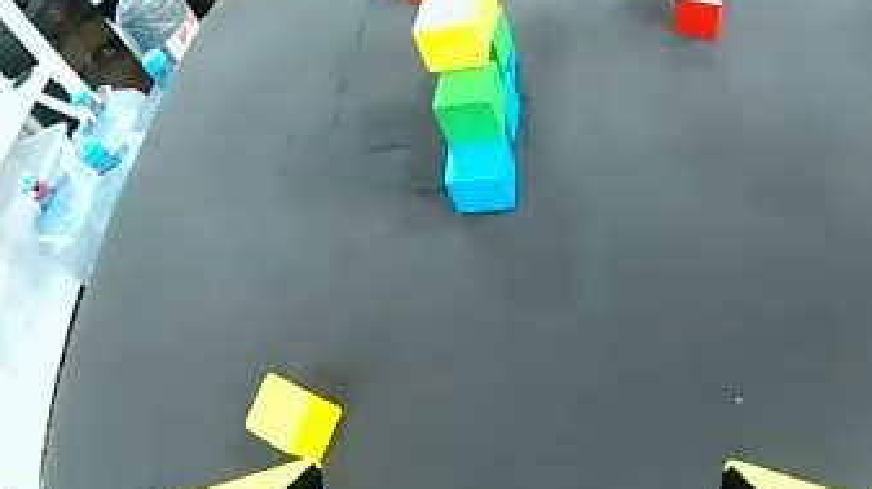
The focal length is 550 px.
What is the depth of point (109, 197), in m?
0.97
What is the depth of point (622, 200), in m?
0.28
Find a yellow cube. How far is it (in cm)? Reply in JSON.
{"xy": [296, 420], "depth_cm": 22.8}
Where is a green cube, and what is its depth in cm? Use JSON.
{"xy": [469, 102], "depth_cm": 25.3}
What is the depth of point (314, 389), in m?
0.27
